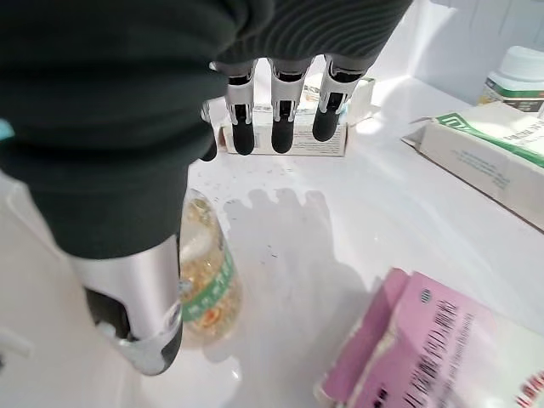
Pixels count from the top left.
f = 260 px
What's the spatial distance between the spot at pixel (195, 206) and the spot at pixel (228, 131)?
A: 751 millimetres B: 356 millimetres C: 169 millimetres D: 80 millimetres
=> C
Which one is closer up, the spot at pixel (195, 206) or the spot at pixel (228, 131)?
A: the spot at pixel (195, 206) B: the spot at pixel (228, 131)
=> A
The spot at pixel (144, 382) is how far from the spot at pixel (198, 204)?
A: 162 millimetres B: 100 millimetres
=> B
Where along the depth axis is the spot at pixel (403, 31), counting from the camera?
A: 319 millimetres B: 182 millimetres
=> A
What depth would a depth sensor at the camera report for the spot at pixel (144, 382)?
A: 137 millimetres B: 93 millimetres C: 202 millimetres
=> A
